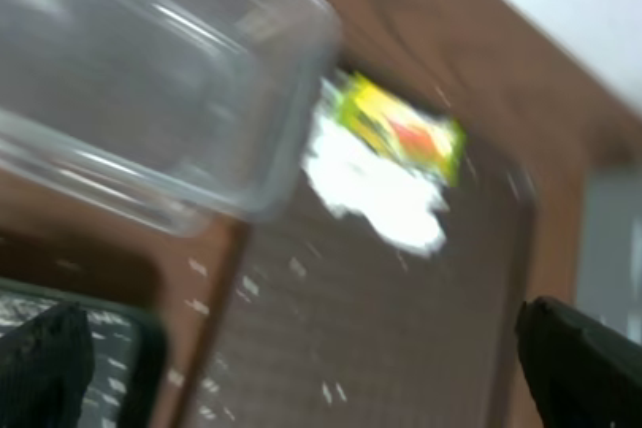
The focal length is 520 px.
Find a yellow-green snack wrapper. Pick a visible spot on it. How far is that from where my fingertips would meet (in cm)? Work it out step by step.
Where the fingertips would meet: at (296, 326), depth ≈ 9.5 cm
Yellow-green snack wrapper: at (419, 140), depth ≈ 44.7 cm
Forward = object depth − fingertip depth = 44.7 − 9.5 = 35.2 cm
Right of the fingertips ≈ 10.3 cm
Down from the fingertips ≈ -3.7 cm
Straight-line distance = √(forward² + right² + down²) = √(35.2² + 10.3² + (-3.7)²) = 36.9 cm
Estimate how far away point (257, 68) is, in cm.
37.4
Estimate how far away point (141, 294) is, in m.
0.318
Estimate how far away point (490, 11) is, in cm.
54.6
